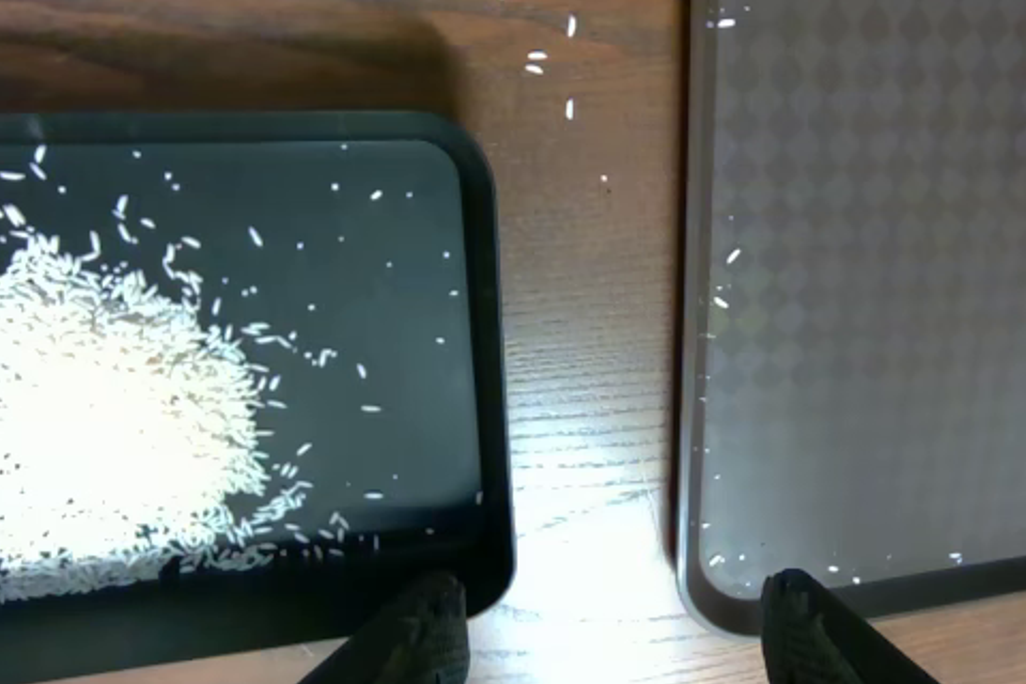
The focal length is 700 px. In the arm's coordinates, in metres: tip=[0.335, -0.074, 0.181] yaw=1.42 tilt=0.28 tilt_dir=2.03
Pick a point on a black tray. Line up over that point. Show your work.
Black tray: pixel (300, 599)
Spot straight below the gripper: (503, 331)
Offset right in the picture ≈ -0.083 m
Offset up in the picture ≈ -0.112 m
Picture right, in the arm's axes = (cos(yaw), sin(yaw)) = (cos(1.42), sin(1.42)) = (0.150, 0.989)
Picture up, in the arm's axes = (-sin(yaw), cos(yaw)) = (-0.989, 0.150)
Move = offset right · picture right + offset up · picture up = -0.083 · (0.150, 0.989) + (-0.112) · (-0.989, 0.150) = (0.098, -0.099) m
New position = tip + move = (0.335, -0.074) + (0.098, -0.099) = (0.433, -0.173) m
Distance to move = √(0.098² + (-0.099)²) = 0.139 m
Already lined up (within 0.02 m)? 0.139 ≥ 0.02, so no
